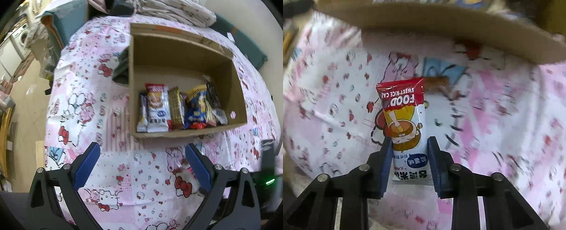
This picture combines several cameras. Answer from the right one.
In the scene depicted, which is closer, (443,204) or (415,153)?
(415,153)

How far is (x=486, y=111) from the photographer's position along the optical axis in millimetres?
143

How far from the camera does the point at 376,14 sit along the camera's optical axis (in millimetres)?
113

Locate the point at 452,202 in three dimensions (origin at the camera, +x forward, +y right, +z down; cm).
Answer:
(13.5, 3.3, 9.8)

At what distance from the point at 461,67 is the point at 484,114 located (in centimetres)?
5.8

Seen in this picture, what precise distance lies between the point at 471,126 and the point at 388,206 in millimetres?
137

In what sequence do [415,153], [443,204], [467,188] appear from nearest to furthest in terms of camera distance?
[467,188], [415,153], [443,204]

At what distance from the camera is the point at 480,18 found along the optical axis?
3.20 inches

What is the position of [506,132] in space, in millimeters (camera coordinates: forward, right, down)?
(136, 89, 20)

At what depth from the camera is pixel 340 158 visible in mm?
158

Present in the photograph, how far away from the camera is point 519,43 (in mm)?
103

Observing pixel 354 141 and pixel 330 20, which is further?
pixel 330 20

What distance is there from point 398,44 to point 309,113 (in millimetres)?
177

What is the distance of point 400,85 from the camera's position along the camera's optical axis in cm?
11.0

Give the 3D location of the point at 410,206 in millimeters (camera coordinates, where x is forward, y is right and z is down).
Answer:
(141, -13, 108)

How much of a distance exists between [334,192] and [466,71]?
16.1 cm

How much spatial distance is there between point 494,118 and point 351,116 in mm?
170

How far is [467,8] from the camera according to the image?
0.236 feet

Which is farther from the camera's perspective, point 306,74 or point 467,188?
point 306,74

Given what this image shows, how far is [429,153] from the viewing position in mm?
107

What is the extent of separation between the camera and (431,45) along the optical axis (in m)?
0.158

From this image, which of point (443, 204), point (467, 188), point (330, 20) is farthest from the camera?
point (330, 20)

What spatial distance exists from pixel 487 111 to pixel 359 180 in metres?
0.134
